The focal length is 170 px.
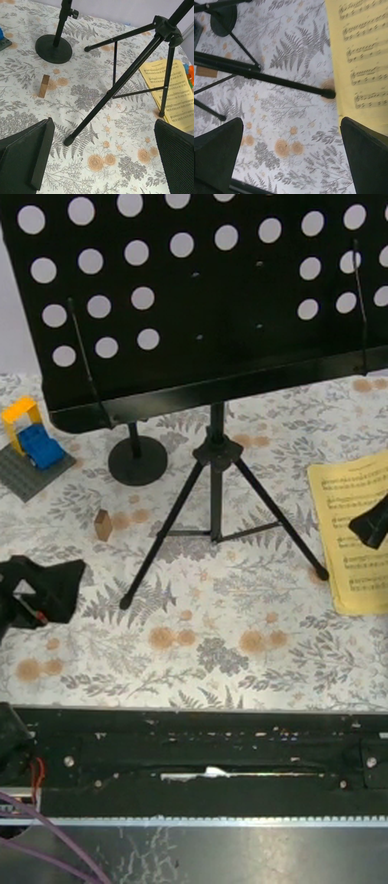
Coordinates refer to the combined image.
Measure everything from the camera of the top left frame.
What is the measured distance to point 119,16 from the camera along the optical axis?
0.782 metres

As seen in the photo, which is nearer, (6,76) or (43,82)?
(43,82)

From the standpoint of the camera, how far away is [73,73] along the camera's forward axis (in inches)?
21.08

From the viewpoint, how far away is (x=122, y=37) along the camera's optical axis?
44.0 cm

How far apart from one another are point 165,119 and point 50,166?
398mm

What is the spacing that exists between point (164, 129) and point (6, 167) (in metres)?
0.098

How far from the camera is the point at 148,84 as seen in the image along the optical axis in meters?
0.644

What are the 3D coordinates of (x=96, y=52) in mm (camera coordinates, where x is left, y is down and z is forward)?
(3, -159, 628)

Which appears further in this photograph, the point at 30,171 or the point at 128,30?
the point at 128,30

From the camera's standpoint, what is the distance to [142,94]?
606 mm

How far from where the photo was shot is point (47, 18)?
62.2cm

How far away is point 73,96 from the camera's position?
0.491 metres

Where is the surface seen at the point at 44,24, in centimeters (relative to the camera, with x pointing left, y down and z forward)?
(17.9, -24.7, 60.0)

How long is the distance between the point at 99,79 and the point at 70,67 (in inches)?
4.01

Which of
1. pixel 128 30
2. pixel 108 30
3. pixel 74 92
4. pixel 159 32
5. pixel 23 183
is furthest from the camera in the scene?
pixel 128 30

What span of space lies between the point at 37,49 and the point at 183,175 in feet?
1.685

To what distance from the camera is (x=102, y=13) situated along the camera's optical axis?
2.453 ft
